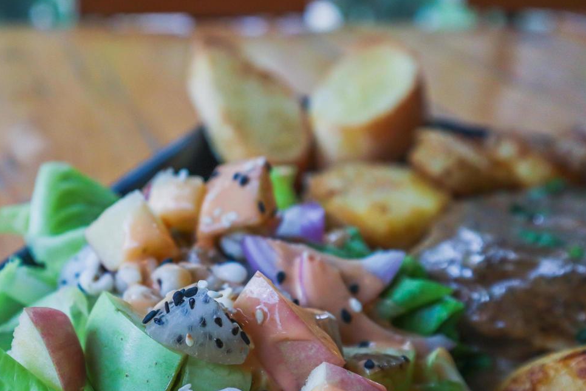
Query: Which object lies further away from the lens, point (549, 254) or point (232, 384)?
Result: point (549, 254)
Query: distance from camera to the green apple chunk at (127, 362) (inches)? Just the number.
Result: 8.6
Query: Estimate, in the real 3D scene, the distance from the apple slice with red skin at (282, 335) to point (329, 385). Use inches. Just the number.
Result: 0.7
Query: So how far away from us is point (37, 349) in this picture (inches)? Just the number.
Result: 8.6
